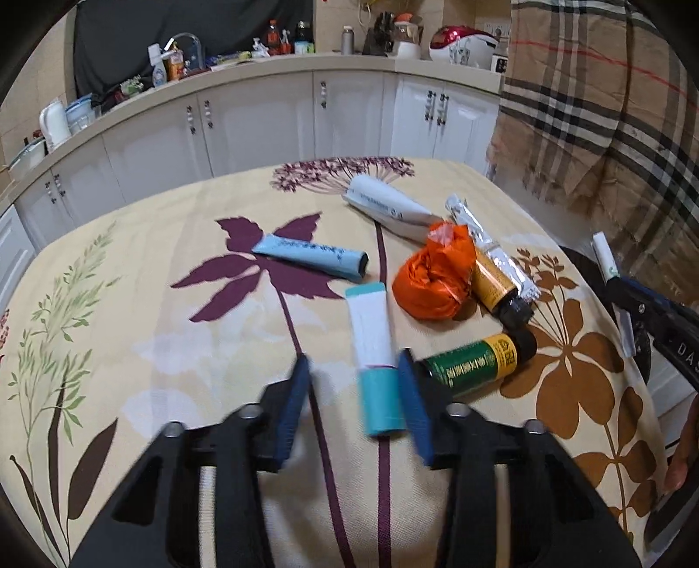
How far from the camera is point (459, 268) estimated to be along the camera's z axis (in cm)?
13.6

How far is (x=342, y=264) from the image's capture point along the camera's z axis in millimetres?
163

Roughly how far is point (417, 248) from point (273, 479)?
17.6cm

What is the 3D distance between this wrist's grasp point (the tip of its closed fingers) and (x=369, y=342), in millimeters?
13

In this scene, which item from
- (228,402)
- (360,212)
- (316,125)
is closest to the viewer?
(228,402)

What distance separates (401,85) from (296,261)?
1074 mm

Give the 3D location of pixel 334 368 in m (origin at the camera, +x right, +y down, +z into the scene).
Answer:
(-0.009, 0.038, 0.132)

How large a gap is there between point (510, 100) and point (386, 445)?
69.8 cm

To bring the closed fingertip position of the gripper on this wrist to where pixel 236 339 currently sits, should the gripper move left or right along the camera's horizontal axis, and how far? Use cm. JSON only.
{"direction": "left", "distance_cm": 6.6}

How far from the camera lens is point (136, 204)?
26.1cm

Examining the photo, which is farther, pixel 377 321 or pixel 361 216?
pixel 361 216

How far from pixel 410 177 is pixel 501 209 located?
108 mm

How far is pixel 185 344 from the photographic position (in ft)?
0.443

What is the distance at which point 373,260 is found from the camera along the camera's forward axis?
0.186 m

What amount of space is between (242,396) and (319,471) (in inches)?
2.07

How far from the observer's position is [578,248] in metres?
0.440

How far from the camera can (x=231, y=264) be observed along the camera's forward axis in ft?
0.592

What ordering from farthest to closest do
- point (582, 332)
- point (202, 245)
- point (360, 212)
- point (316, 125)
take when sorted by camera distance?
point (316, 125) → point (360, 212) → point (202, 245) → point (582, 332)

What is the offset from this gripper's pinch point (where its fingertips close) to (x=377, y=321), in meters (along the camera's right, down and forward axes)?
(0.013, -0.020, 0.011)

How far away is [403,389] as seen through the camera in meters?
0.108

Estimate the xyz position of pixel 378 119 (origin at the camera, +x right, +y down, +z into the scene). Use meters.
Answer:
(0.106, -0.748, 0.976)

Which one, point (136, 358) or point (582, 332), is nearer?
point (136, 358)

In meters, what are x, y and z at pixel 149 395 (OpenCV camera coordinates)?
(-0.116, 0.058, 0.112)

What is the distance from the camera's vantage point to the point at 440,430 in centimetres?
7.2

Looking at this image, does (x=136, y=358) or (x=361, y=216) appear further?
(x=361, y=216)

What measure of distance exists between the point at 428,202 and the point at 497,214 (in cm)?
7.5

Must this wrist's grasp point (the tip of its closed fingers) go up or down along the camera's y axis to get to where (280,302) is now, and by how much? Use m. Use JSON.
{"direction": "up", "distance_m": 0.030}
